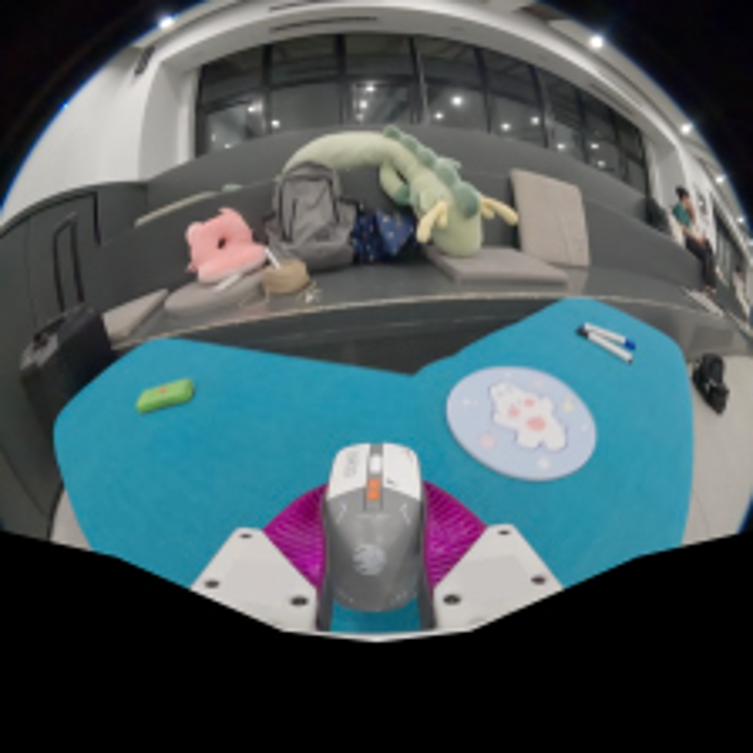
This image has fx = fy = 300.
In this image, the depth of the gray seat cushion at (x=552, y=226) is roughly 109.8 cm.
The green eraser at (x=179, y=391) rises 2.4 cm from the table.
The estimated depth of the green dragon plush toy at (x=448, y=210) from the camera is 84.1 cm.
